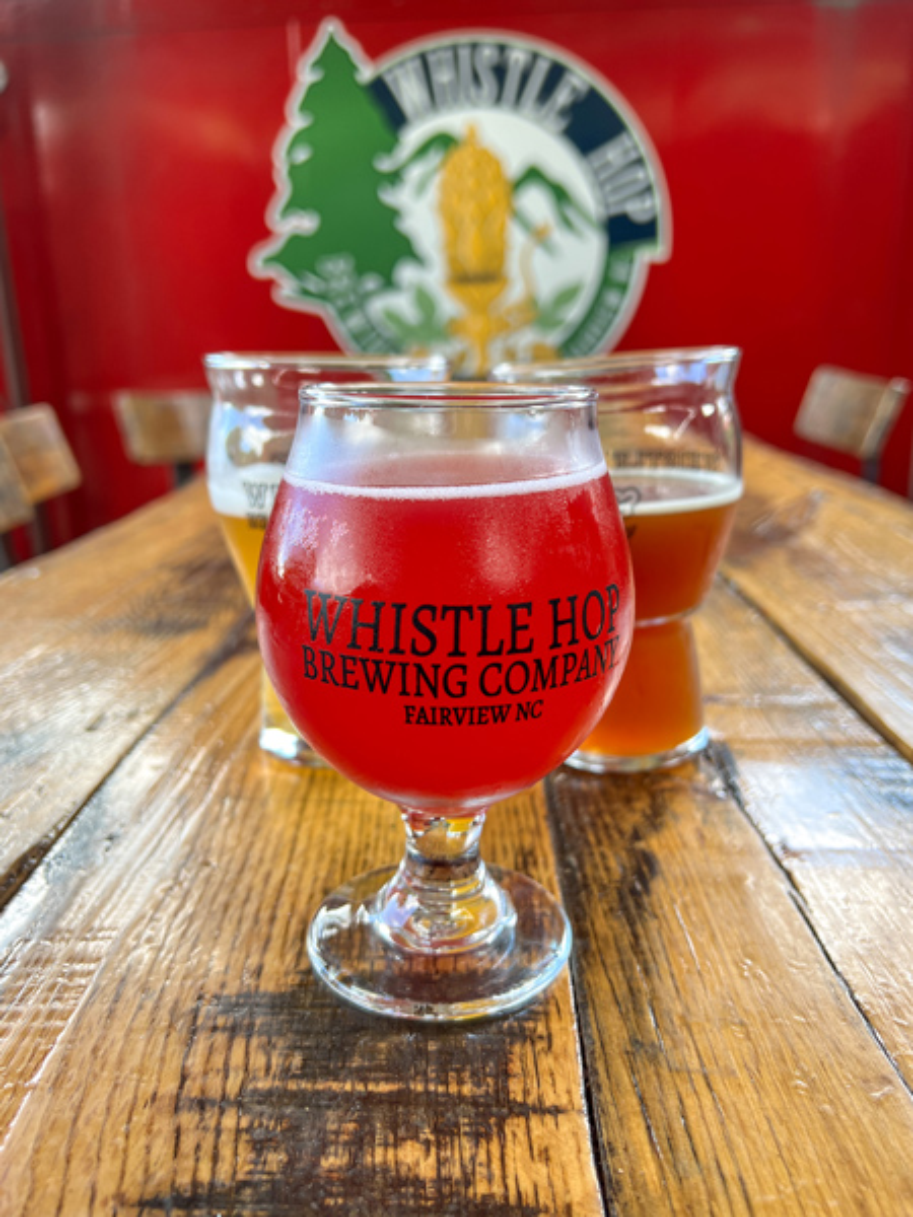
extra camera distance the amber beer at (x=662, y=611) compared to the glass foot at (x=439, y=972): 12 cm
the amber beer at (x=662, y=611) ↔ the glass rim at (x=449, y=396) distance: 16 cm
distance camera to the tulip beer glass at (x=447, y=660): 37 cm
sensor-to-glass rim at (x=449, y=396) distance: 38 cm
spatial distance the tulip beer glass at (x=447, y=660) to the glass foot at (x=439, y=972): 9 cm
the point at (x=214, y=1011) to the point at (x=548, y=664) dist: 12 cm
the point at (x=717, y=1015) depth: 37 cm
